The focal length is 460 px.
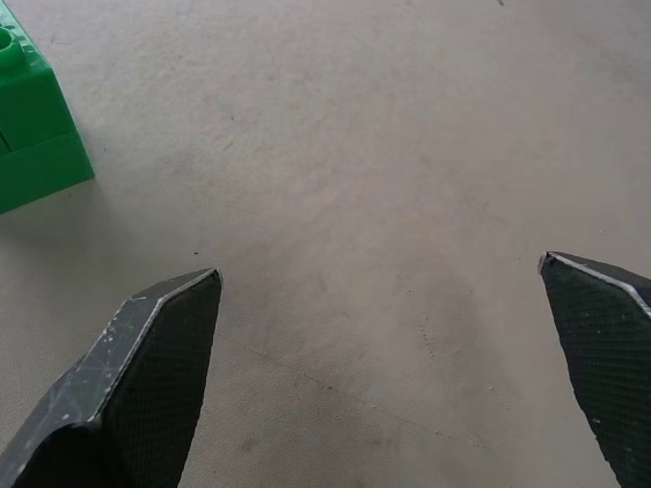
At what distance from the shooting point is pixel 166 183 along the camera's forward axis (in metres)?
0.145

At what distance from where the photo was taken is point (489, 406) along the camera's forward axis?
0.409ft

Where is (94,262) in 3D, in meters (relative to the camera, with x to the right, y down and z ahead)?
(-0.064, 0.005, 0.127)

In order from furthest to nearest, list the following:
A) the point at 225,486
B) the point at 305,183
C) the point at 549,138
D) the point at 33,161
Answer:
1. the point at 549,138
2. the point at 305,183
3. the point at 33,161
4. the point at 225,486

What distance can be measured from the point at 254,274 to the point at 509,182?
10.3 cm

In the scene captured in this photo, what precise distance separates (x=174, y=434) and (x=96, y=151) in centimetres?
10.7

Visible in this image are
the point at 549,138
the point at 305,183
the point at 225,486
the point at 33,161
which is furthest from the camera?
the point at 549,138

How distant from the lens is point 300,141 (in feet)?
0.538

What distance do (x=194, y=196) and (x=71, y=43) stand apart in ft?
0.263

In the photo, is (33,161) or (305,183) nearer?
(33,161)

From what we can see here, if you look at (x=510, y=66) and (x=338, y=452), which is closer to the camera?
(x=338, y=452)

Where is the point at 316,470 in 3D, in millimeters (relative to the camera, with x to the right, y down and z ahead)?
(-2, 55, 110)

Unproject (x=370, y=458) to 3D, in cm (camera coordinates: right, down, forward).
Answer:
(1.1, 5.4, 11.3)

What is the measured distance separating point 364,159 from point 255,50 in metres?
0.065

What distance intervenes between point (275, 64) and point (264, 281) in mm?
95

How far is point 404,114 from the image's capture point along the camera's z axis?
0.181m

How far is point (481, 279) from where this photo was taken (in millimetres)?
146

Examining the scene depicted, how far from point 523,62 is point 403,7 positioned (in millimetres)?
63

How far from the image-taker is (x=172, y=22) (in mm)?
182

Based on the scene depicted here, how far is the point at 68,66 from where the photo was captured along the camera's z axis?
0.533 feet

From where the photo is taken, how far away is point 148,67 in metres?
0.168

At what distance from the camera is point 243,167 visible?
0.153 meters

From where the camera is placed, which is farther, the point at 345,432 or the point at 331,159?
the point at 331,159
